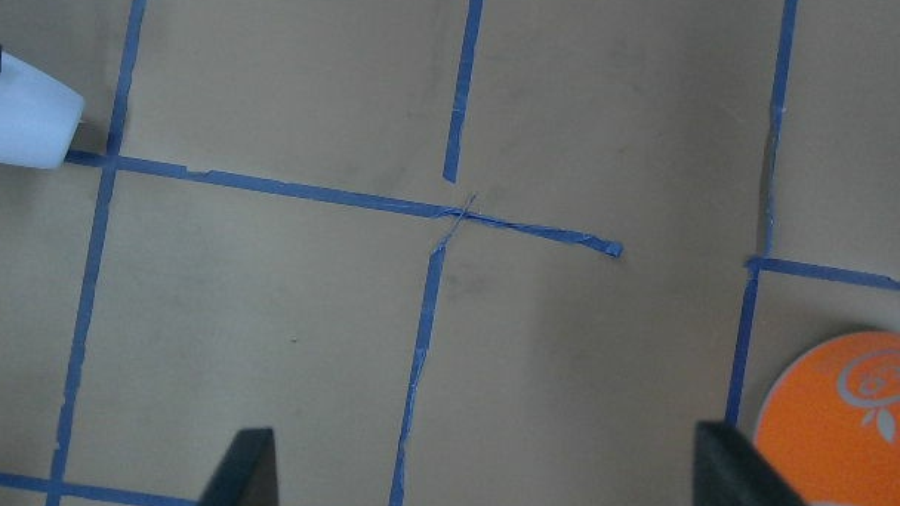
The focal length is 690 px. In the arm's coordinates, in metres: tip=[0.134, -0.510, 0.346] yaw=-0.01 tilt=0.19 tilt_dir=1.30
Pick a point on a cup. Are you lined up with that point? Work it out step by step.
Cup: at (14, 117)
Going straight down, the gripper lands at: (424, 305)
Error right in the image ≈ -0.262 m
Error up in the image ≈ 0.132 m
Image right, in the arm's axes = (cos(yaw), sin(yaw)) = (cos(-0.01), sin(-0.01)) = (1.000, -0.010)
Image up, in the arm's axes = (-sin(yaw), cos(yaw)) = (0.010, 1.000)
Move = error right × image right + error up × image up = -0.262 × (1.000, -0.010) + 0.132 × (0.010, 1.000) = (-0.261, 0.135) m
Target = tip + move = (0.134, -0.510) + (-0.261, 0.135) = (-0.127, -0.375) m
Length of the move = √((-0.261)² + 0.135²) = 0.294 m
Lined up (within 0.02 m)? 0.294 ≥ 0.02, so no
